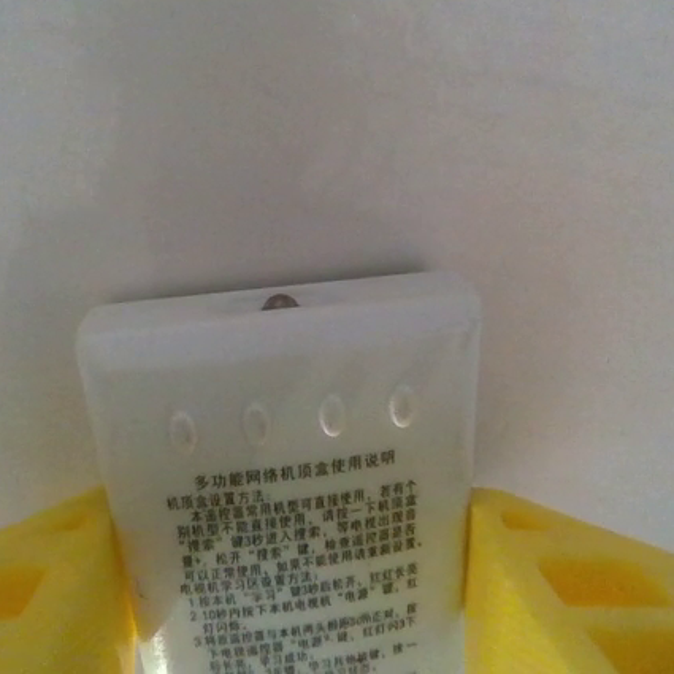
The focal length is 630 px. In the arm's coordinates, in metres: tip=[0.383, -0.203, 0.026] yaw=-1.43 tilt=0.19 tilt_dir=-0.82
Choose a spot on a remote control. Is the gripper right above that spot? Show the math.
Remote control: pixel (284, 389)
Spot straight below the gripper: (298, 524)
Offset right in the image ≈ -0.004 m
Offset up in the image ≈ 0.031 m
Image right, in the arm's axes = (cos(yaw), sin(yaw)) = (cos(-1.43), sin(-1.43)) = (0.140, -0.990)
Image up, in the arm's axes = (-sin(yaw), cos(yaw)) = (0.990, 0.140)
Move = offset right * image right + offset up * image up = -0.004 * (0.140, -0.990) + 0.031 * (0.990, 0.140) = (0.030, 0.008) m
New position = tip + move = (0.383, -0.203) + (0.030, 0.008) = (0.413, -0.195) m
Length of the move = sqrt(0.030^2 + 0.008^2) = 0.031 m
Lined up (within 0.02 m)? 0.031 >= 0.02, so no
